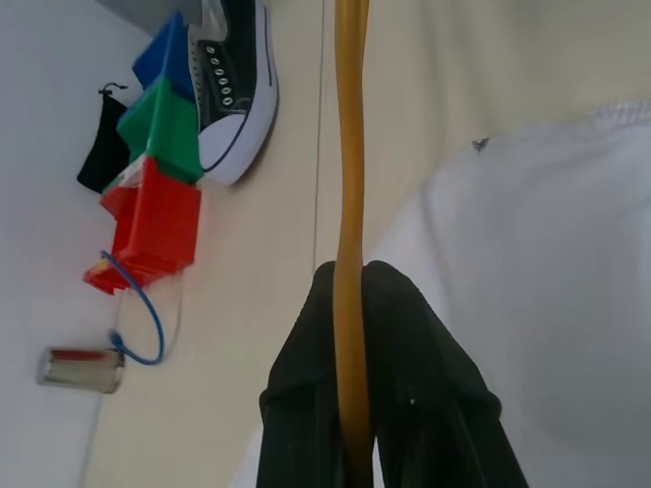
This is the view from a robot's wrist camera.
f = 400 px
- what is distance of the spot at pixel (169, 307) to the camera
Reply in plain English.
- Around 18.6 inches.
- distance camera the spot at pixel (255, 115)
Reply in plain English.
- 15.7 inches.
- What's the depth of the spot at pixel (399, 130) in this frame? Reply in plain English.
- I'd say 11.7 inches.
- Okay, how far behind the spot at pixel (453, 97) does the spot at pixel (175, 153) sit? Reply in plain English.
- Looks like 8.1 inches.
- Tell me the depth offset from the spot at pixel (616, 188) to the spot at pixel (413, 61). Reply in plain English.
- The spot at pixel (413, 61) sits 6.0 inches further back.
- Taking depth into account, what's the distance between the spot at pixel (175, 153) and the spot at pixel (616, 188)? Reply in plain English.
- Just about 17.4 inches.
